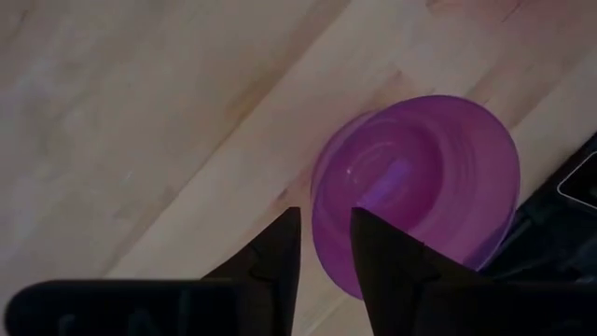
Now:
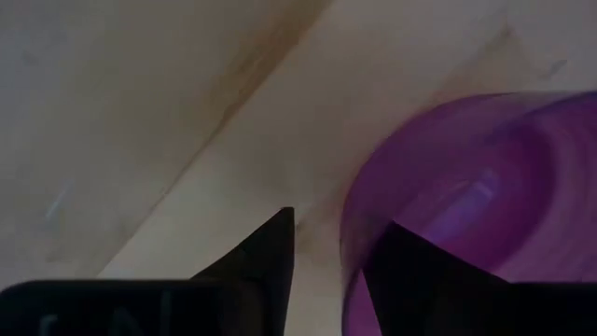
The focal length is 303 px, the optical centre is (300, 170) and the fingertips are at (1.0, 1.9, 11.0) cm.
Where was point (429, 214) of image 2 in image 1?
[366, 185]
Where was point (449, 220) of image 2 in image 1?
[379, 190]
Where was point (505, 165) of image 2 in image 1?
[408, 151]
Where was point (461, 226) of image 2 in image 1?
[387, 193]
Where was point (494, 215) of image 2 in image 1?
[407, 185]
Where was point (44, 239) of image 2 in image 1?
[115, 200]
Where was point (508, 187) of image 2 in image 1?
[414, 166]
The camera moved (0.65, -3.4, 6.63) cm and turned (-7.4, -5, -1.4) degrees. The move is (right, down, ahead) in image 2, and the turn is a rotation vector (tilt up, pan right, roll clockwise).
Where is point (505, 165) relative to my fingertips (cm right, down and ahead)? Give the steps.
Same point in image 1: (408, 151)
Lens distortion: small
Without the rotation = (408, 151) rotated by (7.4, 5, 1.4) degrees = (442, 113)
Parallax in x = 442 - 505 = -63 px
Pixels from centre = 442 - 300 = 142 px
Depth = (focal length · move right - pixels from centre · move ahead) / parallax = (303 · 0.65 - 142 · 6.63) / (-63) = (196.95 - 941.46) / (-63) = -744.51 / (-63) = 11.8 cm
Right of the camera = (x - centre x) · depth / focal length = (505 - 300) · 11.8 / 303 = 8.0 cm
Down from the camera = (y - centre y) · depth / focal length = (165 - 170) · 11.8 / 303 = -0.2 cm
Offset = (right, down, depth) - fingertips = (8.0, -0.2, 11.8) - (1.0, 1.9, 11.0) = (7.0, -2.1, 0.8) cm
Between the fingers? no
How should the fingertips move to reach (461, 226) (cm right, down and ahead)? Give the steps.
Same point in image 1: (387, 193)
Lens distortion: small
Without the rotation = (387, 193) rotated by (7.4, 5, 1.4) degrees = (416, 156)
Parallax in y = 156 - 226 = -70 px
Pixels from centre = 156 - 170 = -14 px
Depth = (focal length · move down - pixels from centre · move ahead) / parallax = (303 · (-3.4) - (-14) · 6.63) / (-70) = (-1030.2 - (-92.82)) / (-70) = -937.38 / (-70) = 13.4 cm
Right of the camera = (x - centre x) · depth / focal length = (461 - 300) · 13.4 / 303 = 7.1 cm
Down from the camera = (y - centre y) · depth / focal length = (226 - 170) · 13.4 / 303 = 2.5 cm
Offset = (right, down, depth) - fingertips = (7.1, 2.5, 13.4) - (1.0, 1.9, 11.0) = (6.1, 0.6, 2.4) cm
Between the fingers? no
